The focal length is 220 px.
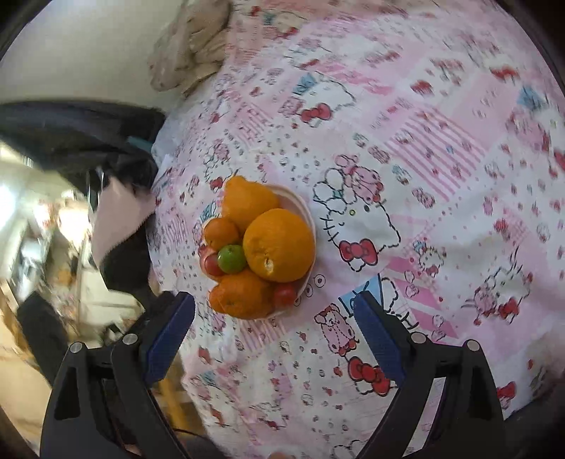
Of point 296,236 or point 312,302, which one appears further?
point 312,302

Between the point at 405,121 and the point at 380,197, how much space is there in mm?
102

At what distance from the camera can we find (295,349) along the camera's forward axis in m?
0.261

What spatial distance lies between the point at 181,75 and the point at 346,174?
99.9 cm

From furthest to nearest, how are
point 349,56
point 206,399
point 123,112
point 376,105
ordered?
point 123,112 → point 206,399 → point 349,56 → point 376,105

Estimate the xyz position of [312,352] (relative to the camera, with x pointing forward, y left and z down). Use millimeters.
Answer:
(244, -49, 148)

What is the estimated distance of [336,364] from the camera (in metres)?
0.215

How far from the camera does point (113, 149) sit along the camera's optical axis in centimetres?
61.4

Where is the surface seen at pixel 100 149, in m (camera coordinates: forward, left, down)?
(0.598, 0.678, -0.333)

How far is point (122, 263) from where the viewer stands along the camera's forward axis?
1.646 feet

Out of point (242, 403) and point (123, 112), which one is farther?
point (123, 112)

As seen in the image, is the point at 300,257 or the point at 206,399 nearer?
the point at 300,257

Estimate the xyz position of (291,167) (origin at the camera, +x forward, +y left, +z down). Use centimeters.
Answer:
(32.7, -2.7, -10.5)

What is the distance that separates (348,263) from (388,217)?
7.0cm

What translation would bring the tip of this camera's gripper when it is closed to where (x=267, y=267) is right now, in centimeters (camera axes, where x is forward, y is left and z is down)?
(9.3, 0.8, -0.3)

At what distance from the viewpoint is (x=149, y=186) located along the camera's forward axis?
0.720 meters

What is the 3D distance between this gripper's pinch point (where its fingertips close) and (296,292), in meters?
0.127

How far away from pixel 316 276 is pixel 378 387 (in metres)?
0.156

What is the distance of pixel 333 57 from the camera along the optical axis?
0.942 feet

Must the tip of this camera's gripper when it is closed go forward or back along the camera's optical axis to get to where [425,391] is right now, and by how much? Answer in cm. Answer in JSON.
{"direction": "back", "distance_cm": 8.8}

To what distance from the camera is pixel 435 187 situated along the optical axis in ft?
0.563

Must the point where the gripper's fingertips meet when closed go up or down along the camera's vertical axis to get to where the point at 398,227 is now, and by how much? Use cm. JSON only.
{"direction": "up", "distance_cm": 4.4}

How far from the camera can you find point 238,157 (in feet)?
1.414

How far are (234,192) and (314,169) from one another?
0.383 ft

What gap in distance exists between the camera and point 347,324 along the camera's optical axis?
0.219 m

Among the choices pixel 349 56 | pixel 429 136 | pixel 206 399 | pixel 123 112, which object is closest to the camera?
pixel 429 136

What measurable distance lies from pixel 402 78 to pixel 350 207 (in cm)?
20.3
